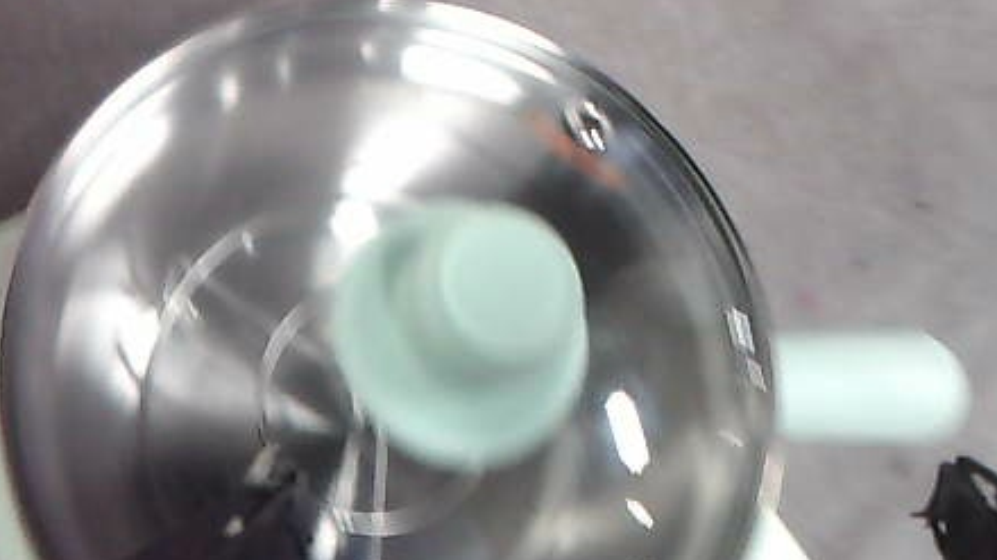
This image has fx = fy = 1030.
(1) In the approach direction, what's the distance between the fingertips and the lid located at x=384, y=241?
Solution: 70 mm from the fingertips.
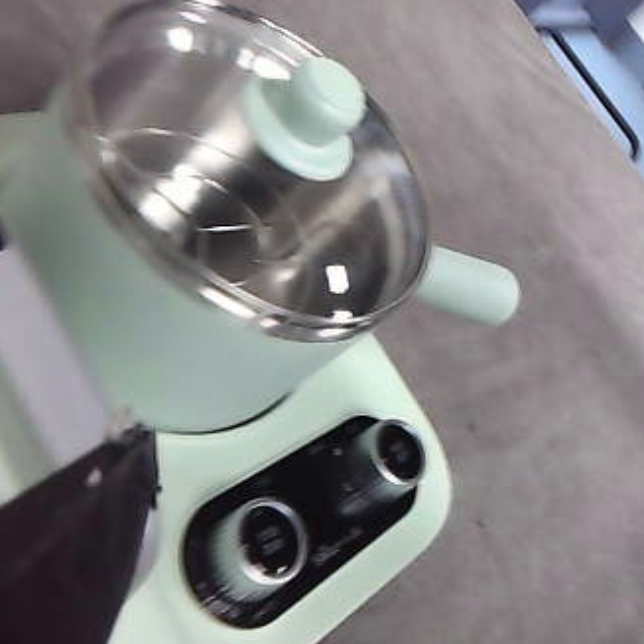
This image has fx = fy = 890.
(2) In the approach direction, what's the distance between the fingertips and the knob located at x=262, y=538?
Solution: 167 mm from the fingertips.
